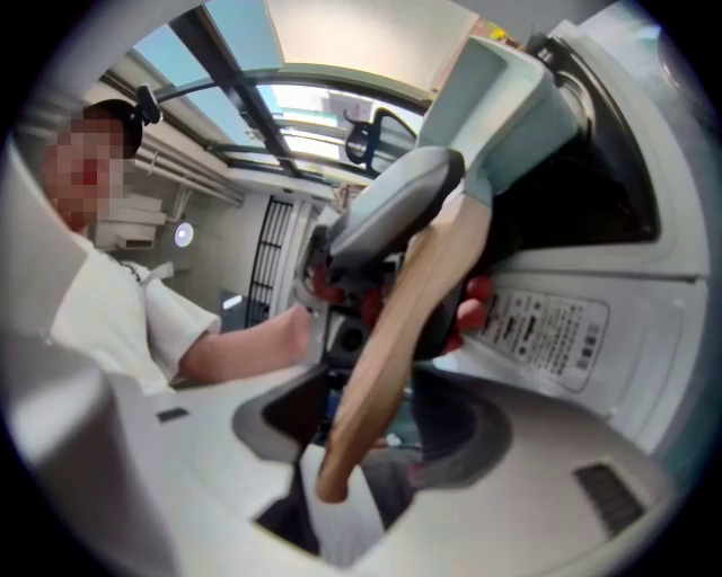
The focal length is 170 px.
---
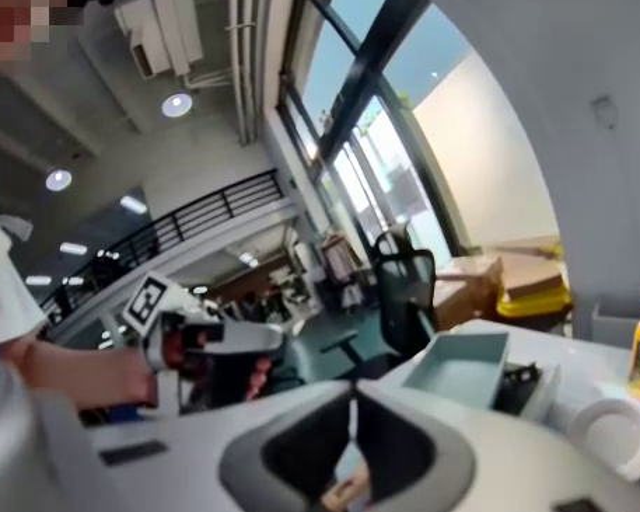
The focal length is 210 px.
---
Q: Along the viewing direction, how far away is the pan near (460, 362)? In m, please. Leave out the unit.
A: 0.3
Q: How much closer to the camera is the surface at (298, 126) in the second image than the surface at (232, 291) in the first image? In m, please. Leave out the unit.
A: 0.8
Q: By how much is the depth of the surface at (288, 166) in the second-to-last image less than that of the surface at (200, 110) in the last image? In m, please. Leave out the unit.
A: 1.9
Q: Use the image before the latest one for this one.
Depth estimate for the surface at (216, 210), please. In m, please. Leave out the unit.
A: 4.1
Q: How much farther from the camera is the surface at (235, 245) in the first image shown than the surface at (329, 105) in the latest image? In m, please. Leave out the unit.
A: 2.0
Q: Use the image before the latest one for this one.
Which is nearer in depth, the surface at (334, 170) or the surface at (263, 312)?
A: surface at (334, 170)
